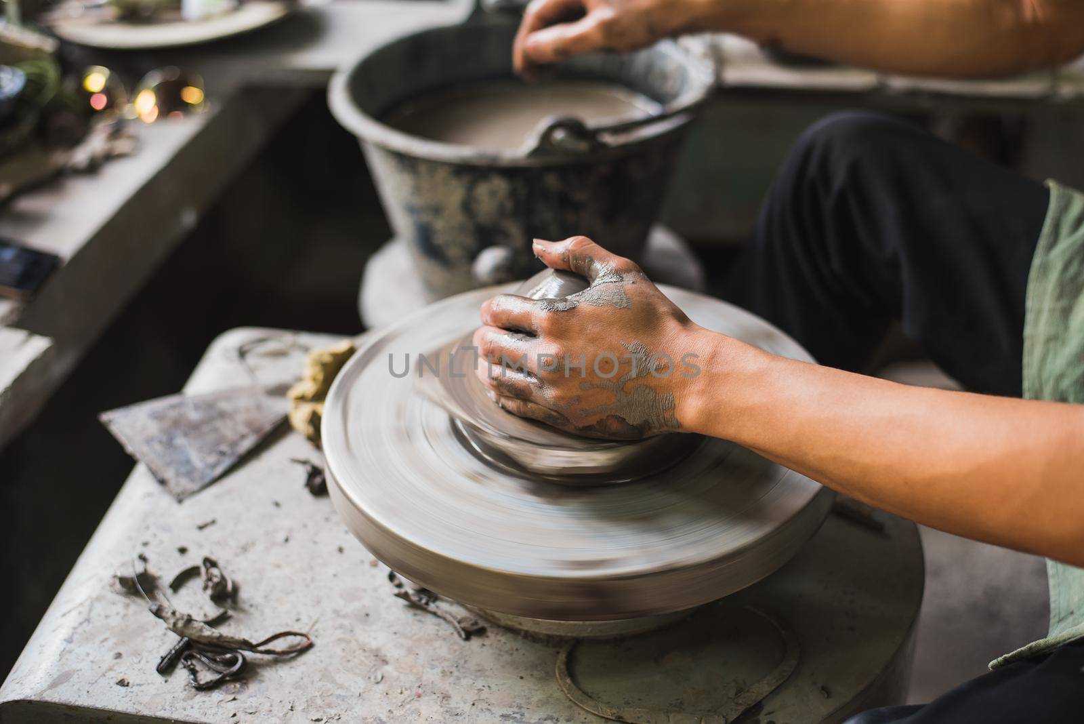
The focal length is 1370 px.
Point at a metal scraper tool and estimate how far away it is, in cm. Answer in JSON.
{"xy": [196, 434], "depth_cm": 92.9}
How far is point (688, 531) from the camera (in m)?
0.736
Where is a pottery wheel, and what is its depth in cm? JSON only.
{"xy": [539, 515], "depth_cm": 74.8}
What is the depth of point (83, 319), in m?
1.154
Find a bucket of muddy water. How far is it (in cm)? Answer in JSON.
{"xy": [514, 146], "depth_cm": 120.7}
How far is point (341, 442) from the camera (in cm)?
79.5
